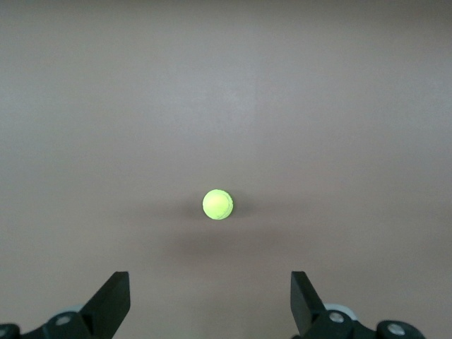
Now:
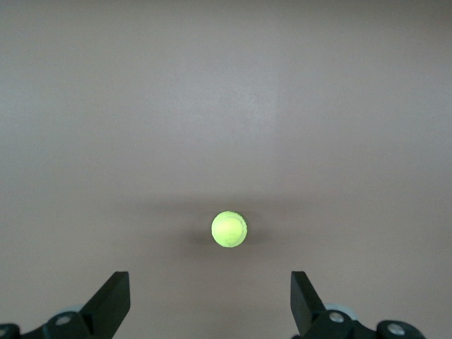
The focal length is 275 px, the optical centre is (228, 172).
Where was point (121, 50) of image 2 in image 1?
[119, 54]
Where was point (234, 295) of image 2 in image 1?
[224, 263]
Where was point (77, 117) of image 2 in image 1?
[84, 113]
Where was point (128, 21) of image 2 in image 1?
[125, 29]
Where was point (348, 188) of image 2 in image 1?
[319, 167]
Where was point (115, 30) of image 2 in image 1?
[114, 36]
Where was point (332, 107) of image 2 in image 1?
[302, 98]
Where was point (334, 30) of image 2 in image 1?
[302, 32]
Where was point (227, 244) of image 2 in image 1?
[216, 217]
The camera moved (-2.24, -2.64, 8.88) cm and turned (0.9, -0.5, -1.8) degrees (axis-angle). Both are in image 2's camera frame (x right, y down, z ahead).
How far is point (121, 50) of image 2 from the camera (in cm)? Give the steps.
Same point in image 1: (119, 54)
Lens distortion: small
With the camera's turn undone = (119, 54) rotated by (-0.9, 0.5, 1.8) degrees = (126, 56)
Parallax in y = 56 - 50 = 6 px, too small to triangulate
Depth: about 51.1 cm
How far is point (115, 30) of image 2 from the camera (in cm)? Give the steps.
Same point in image 1: (114, 36)
Lens distortion: small
With the camera's turn undone = (114, 36) rotated by (-0.9, 0.5, 1.8) degrees = (122, 38)
Parallax in y = 38 - 30 = 8 px, too small to triangulate
Depth: about 50.7 cm
